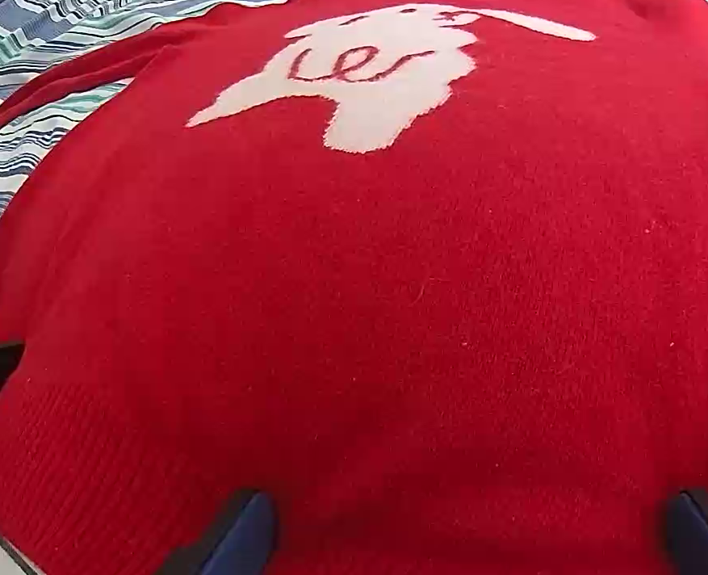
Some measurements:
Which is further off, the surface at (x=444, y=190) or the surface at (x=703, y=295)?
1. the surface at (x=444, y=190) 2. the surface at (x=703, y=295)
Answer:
1
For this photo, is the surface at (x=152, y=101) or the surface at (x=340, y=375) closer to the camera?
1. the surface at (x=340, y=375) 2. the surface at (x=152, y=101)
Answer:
1
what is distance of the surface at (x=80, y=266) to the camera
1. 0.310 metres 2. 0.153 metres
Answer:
2
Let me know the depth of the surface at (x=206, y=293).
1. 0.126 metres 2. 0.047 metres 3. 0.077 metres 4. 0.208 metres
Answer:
1
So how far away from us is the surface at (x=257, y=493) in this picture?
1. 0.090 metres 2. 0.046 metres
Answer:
1
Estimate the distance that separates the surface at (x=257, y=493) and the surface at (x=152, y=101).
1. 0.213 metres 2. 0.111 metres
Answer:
1
